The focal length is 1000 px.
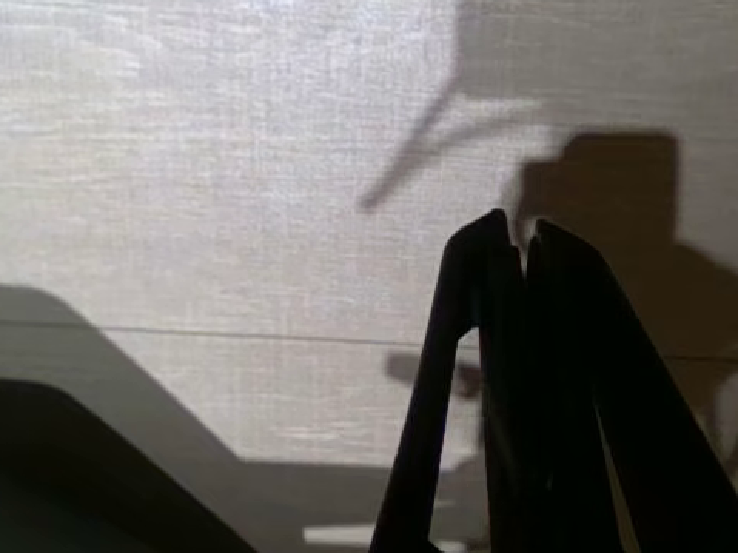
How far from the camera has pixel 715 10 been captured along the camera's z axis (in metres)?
0.424

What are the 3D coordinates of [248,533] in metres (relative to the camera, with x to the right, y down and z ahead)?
(-0.064, 0.138, 0.544)

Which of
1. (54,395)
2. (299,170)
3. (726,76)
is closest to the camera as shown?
(726,76)

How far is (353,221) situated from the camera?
18.70 inches

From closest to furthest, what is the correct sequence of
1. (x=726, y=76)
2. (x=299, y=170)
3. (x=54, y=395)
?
(x=726, y=76) < (x=299, y=170) < (x=54, y=395)

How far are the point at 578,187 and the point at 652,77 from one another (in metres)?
0.059

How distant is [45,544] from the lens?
46.5 cm

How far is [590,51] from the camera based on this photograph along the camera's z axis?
17.13 inches

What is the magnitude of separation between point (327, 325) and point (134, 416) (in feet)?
0.375

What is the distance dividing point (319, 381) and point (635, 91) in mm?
209

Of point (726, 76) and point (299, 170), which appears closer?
point (726, 76)

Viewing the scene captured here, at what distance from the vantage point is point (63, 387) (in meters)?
0.522

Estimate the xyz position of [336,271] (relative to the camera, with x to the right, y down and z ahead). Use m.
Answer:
(-0.015, -0.003, 0.485)

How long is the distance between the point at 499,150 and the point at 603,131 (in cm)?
4.8

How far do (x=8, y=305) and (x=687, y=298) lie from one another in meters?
0.333

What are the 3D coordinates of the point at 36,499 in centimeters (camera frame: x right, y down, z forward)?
(-16.0, 10.8, 49.7)

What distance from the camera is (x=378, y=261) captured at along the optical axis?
481 mm

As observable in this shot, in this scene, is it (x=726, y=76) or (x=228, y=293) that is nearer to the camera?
(x=726, y=76)

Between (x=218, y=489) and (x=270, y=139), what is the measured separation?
0.192 m

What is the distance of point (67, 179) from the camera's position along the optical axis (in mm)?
480

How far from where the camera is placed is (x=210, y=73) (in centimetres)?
45.5

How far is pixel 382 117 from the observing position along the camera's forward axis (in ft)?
1.495

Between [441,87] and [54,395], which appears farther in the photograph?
[54,395]
